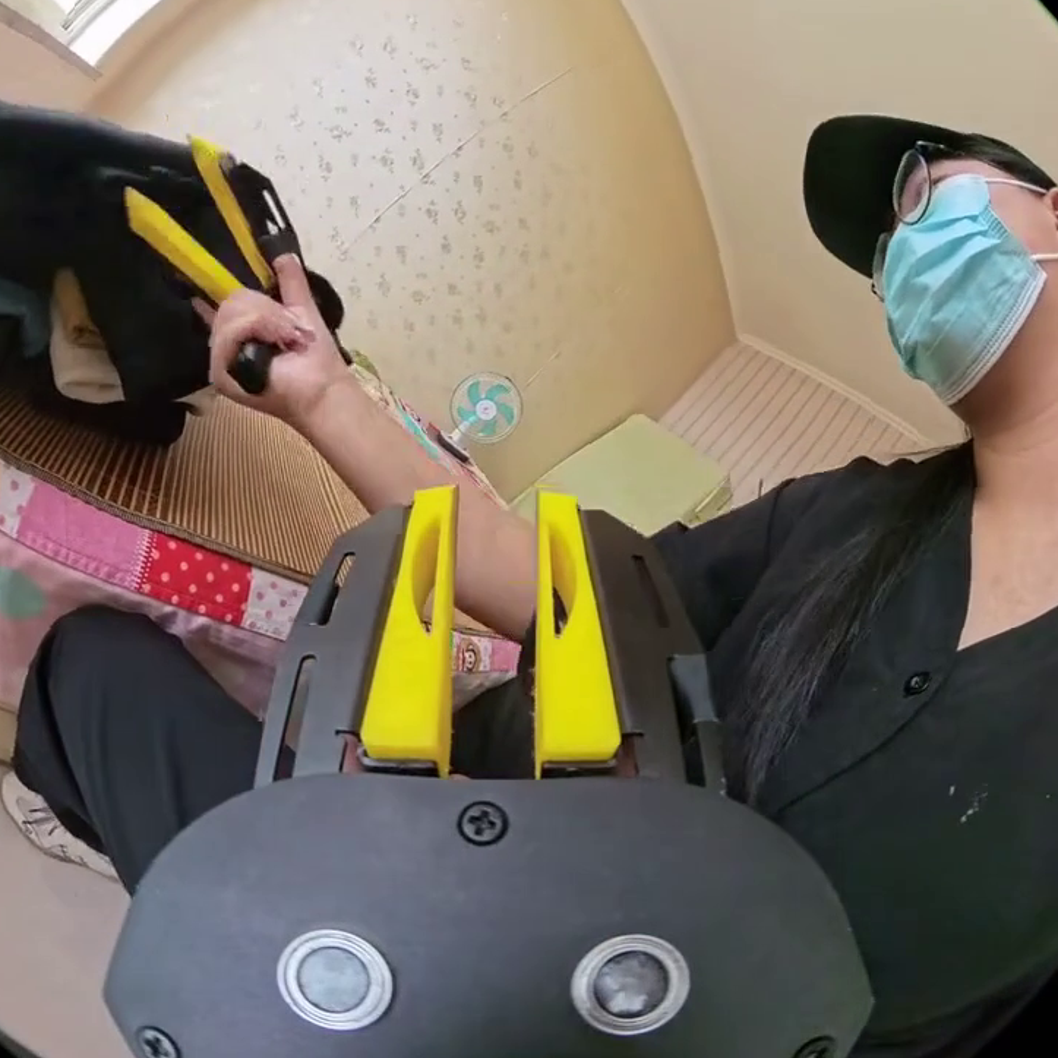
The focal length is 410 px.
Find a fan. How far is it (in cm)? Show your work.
Position in the image: (483, 407)
Edges: (485, 373), (485, 444)
Size in the image = 444 - 373 = 71 px
Actual size: about 35.8 cm
Depth = focal length * actual size / size in the image = 410 * 35.8 / 71 = 206.7 cm
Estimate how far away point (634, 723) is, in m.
0.064
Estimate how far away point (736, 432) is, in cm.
281.2
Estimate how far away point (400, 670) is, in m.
0.072
